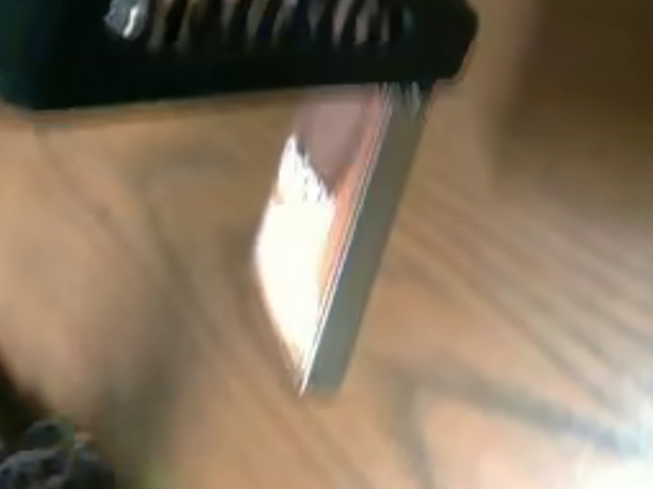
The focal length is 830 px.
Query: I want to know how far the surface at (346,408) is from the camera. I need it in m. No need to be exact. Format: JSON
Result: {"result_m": 0.32}
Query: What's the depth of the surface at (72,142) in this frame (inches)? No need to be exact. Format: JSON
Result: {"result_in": 19}
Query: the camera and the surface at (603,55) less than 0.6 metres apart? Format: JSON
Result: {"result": true}
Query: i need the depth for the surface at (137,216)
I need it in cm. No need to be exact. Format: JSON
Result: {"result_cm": 44}
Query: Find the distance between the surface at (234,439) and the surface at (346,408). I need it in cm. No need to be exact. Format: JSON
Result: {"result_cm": 7}
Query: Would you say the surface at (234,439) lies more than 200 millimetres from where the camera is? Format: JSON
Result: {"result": true}
